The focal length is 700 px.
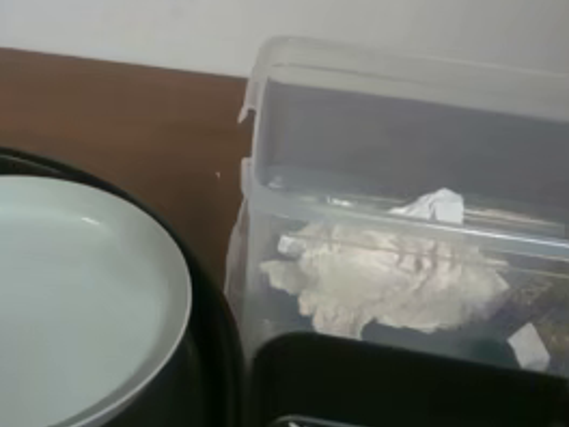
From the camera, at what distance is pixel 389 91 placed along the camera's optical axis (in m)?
0.43

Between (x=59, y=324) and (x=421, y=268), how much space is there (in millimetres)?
169

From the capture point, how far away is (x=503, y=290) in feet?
0.95

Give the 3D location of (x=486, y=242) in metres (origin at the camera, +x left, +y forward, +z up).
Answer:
(-0.073, 0.269, -0.010)

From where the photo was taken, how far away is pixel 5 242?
0.37 meters

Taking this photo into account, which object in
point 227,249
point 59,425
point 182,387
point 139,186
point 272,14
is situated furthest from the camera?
point 272,14

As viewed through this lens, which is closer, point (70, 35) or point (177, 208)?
point (177, 208)

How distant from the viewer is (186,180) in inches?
18.28

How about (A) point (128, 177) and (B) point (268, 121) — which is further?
(A) point (128, 177)

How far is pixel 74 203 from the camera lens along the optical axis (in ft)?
1.26

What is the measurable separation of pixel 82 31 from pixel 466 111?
34.1 cm

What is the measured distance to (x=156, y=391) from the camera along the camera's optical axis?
1.011ft

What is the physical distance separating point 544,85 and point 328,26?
21.4 centimetres

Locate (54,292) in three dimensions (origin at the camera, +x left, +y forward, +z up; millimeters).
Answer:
(116, 345, -39)

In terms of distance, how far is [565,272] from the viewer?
0.28m

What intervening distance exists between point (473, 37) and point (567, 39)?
7.5 centimetres

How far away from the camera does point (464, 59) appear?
602 millimetres

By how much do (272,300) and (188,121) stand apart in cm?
26.0

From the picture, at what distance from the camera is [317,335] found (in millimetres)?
296

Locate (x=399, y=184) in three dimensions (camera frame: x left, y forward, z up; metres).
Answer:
(-0.074, 0.468, 0.020)

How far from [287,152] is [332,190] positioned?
0.137 ft

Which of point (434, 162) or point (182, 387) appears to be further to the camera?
point (434, 162)

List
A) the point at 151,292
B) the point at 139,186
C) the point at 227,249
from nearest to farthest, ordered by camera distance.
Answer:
the point at 151,292
the point at 227,249
the point at 139,186
